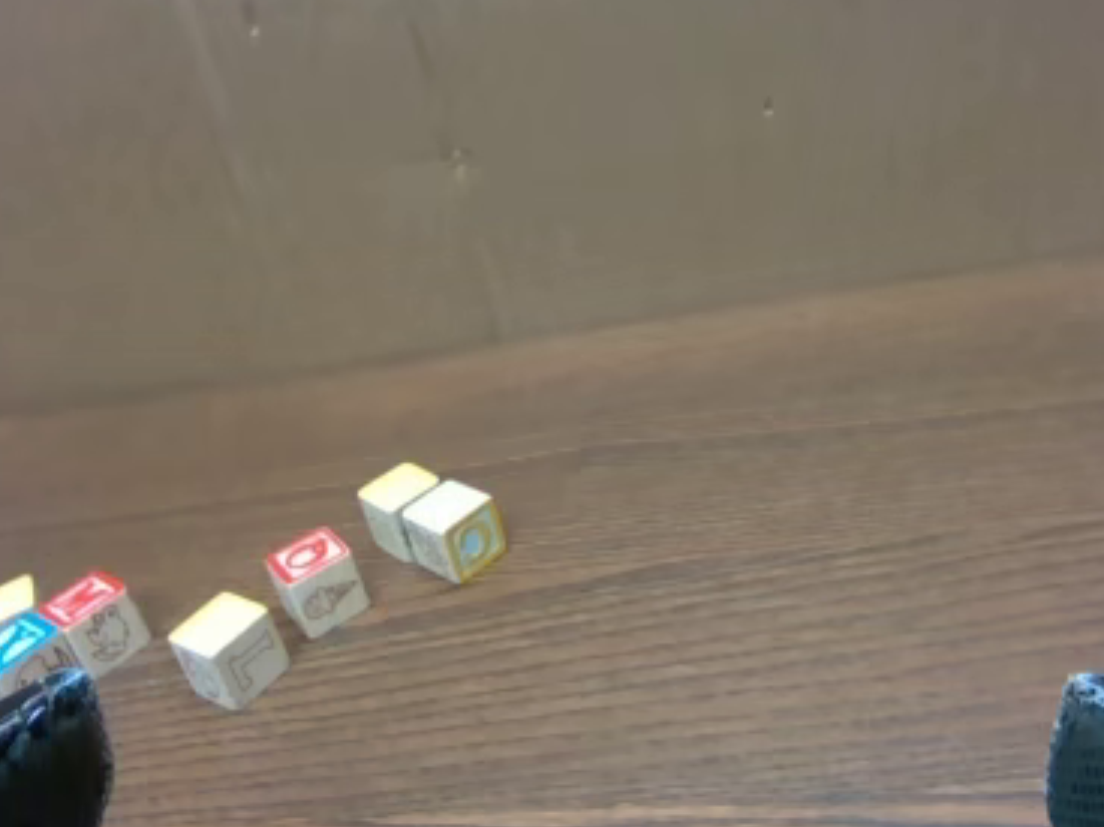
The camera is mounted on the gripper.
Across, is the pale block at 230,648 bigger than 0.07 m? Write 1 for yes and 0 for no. 0
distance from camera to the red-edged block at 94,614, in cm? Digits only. 41.7
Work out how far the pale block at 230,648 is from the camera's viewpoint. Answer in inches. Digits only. 14.9
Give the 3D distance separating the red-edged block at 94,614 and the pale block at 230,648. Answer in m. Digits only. 0.083
